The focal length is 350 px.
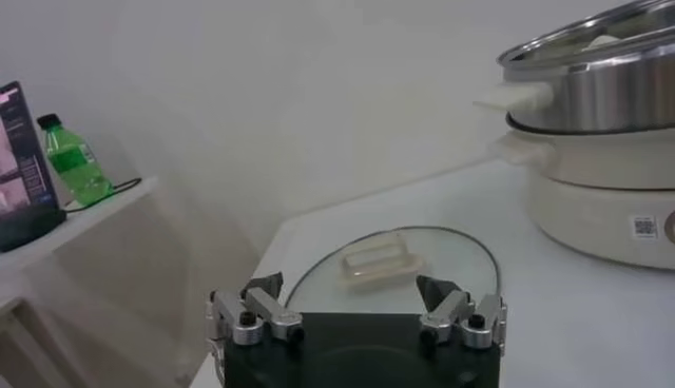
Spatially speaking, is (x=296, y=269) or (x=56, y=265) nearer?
(x=296, y=269)

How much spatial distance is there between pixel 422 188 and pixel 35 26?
0.87m

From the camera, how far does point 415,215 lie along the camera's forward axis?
0.61 meters

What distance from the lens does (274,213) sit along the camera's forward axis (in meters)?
0.82

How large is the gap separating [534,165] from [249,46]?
56.0 centimetres

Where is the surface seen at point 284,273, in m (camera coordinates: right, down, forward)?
(-0.093, 0.132, 0.586)

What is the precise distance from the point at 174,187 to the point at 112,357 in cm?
68.8

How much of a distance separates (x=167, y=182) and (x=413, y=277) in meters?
0.65

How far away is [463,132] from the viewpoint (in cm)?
69.2

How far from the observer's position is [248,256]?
2.884ft

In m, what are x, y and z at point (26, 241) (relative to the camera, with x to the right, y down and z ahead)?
(-0.461, 0.069, 0.507)

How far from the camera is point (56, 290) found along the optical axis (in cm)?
101.8

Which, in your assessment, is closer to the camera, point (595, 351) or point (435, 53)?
point (595, 351)

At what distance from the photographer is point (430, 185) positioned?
0.70 m

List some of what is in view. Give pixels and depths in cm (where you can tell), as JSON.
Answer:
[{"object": "steamer", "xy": [601, 85], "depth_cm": 28.8}, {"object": "cover", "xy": [423, 248]}, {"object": "green bottle", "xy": [72, 158], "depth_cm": 60.0}]

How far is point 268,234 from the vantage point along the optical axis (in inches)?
33.31

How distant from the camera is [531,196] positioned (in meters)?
0.43

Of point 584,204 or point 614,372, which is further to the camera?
point 584,204
